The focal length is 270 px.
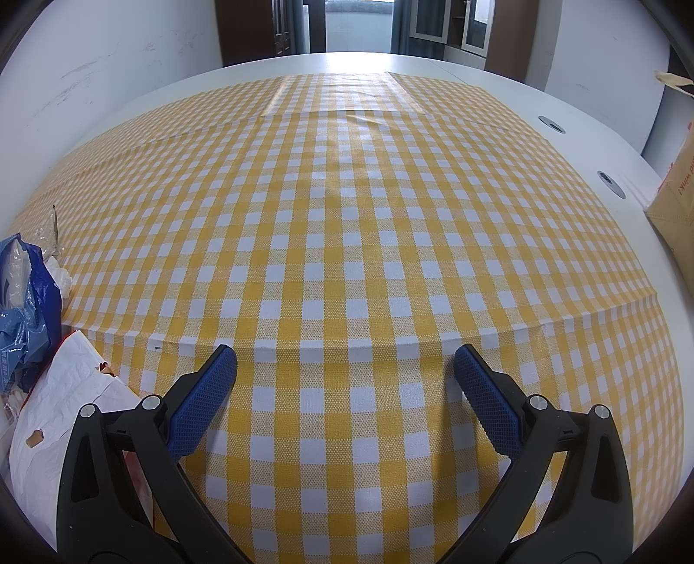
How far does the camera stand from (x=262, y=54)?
1470mm

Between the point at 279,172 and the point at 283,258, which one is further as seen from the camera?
the point at 279,172

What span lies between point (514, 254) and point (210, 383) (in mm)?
191

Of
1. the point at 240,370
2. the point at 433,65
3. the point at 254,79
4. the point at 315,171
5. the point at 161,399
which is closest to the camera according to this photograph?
the point at 161,399

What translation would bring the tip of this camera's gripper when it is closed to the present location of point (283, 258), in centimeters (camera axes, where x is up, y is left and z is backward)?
(4.8, 3.7, -2.6)

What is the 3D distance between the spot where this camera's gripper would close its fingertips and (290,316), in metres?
0.033

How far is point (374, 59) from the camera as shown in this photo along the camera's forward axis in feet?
1.803

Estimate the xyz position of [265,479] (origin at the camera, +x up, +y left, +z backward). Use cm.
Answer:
(-8.4, 3.3, -8.5)

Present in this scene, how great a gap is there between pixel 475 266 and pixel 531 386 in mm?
80

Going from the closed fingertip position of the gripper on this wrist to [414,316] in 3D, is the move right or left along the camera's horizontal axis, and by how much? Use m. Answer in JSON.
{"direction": "right", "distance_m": 0.035}

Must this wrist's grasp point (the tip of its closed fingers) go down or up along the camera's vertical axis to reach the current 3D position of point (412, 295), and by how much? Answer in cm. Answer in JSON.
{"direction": "up", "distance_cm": 2.7}

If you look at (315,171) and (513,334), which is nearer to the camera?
(513,334)

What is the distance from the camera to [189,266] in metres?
0.153

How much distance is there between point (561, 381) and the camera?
10.5 centimetres

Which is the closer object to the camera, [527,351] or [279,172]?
[527,351]

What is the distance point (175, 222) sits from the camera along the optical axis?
0.178m

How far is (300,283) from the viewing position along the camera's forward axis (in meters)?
0.145

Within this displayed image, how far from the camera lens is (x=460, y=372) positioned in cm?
10.6

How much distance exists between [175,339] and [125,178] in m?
0.262

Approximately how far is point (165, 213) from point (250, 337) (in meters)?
0.146

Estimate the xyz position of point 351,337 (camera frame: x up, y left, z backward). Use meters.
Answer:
(-0.029, -0.004, -0.127)

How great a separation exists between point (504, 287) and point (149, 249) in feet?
0.810

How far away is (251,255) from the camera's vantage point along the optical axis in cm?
15.7

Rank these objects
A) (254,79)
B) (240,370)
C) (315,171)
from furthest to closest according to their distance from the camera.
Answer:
(254,79) → (315,171) → (240,370)

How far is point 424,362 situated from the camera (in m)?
0.119

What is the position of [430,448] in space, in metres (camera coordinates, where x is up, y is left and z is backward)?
(-0.075, -0.038, -0.095)

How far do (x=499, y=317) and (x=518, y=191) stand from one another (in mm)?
144
